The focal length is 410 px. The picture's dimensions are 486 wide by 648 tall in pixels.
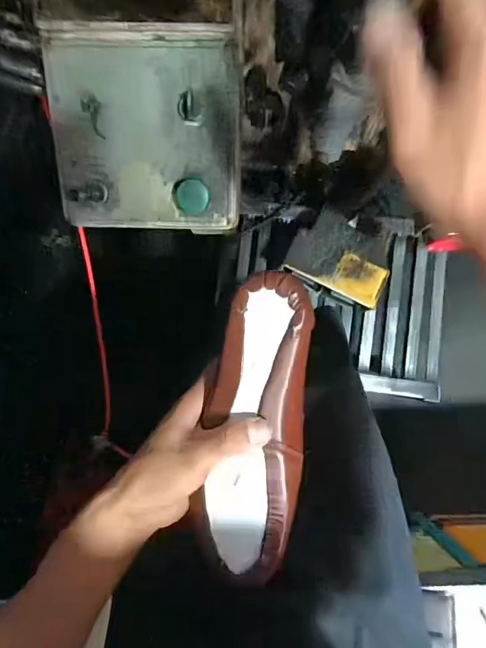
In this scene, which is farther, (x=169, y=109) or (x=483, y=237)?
(x=169, y=109)

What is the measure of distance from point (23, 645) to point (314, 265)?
0.79m

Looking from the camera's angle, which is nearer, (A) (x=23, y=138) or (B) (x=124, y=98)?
(B) (x=124, y=98)

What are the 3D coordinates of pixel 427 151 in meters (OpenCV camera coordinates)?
(0.099, -0.093, 0.221)

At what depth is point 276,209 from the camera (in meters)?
1.06

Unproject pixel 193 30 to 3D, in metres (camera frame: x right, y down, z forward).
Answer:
(-0.057, -0.343, 0.481)

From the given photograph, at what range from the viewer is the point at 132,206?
55.4 centimetres

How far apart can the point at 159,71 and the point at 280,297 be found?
35.2 centimetres

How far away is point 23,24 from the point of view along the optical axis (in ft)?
1.71

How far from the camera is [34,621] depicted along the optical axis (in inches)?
12.42

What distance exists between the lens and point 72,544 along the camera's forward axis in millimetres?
326

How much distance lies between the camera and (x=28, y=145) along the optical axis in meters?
0.90

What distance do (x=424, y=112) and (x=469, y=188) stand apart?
0.154 feet

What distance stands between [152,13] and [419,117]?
41.3 centimetres

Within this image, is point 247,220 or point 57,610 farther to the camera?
point 247,220

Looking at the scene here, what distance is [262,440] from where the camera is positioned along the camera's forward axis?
316 mm

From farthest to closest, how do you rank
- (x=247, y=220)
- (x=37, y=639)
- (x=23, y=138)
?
1. (x=247, y=220)
2. (x=23, y=138)
3. (x=37, y=639)

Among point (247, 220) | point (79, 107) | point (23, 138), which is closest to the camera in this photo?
point (79, 107)

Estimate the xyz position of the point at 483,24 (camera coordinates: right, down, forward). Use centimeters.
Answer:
(11.9, -14.8, 20.4)

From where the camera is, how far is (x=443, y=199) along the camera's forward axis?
0.731ft

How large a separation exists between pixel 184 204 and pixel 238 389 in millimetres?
283

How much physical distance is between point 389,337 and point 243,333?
31.69 inches

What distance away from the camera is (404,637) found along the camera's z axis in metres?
0.42
